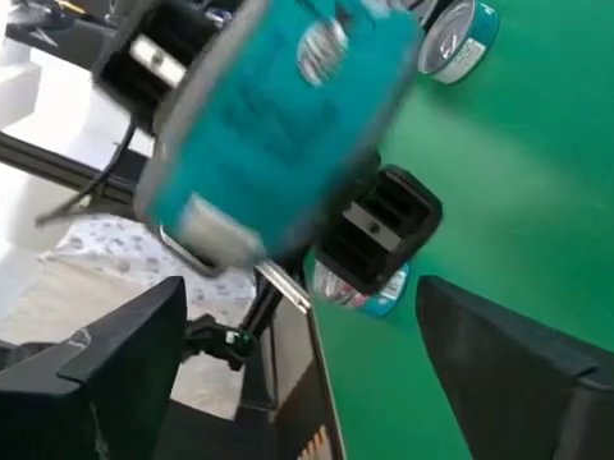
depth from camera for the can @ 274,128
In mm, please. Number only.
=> 78
